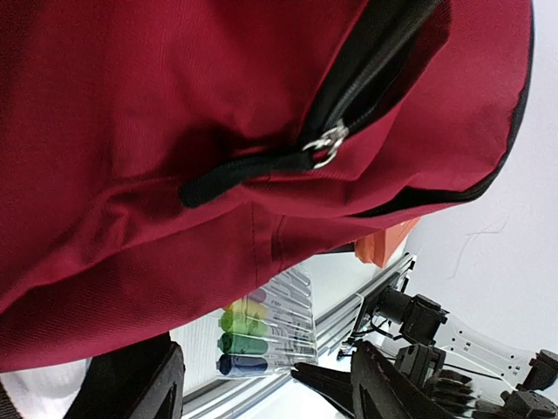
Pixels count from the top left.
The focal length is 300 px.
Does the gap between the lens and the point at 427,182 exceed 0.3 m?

no

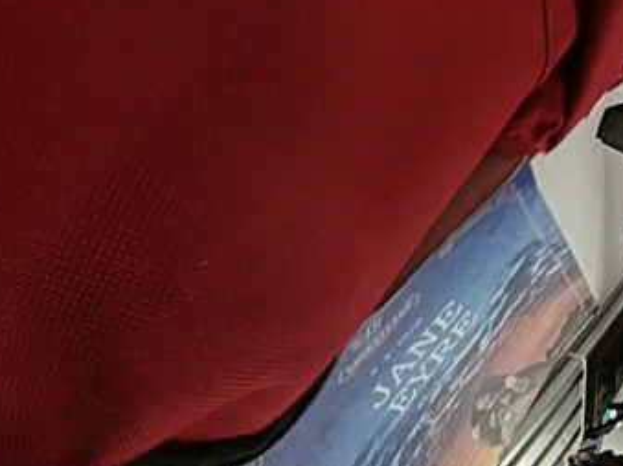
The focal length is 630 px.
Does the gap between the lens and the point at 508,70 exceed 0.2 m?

no

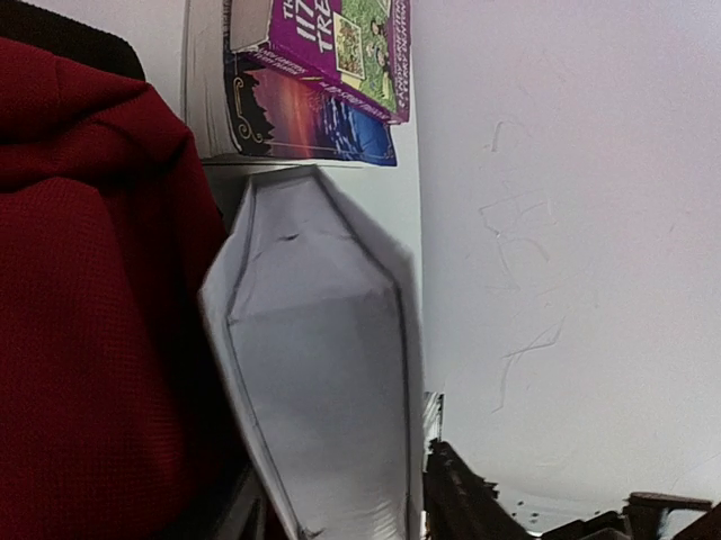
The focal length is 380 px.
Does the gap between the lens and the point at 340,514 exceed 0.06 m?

yes

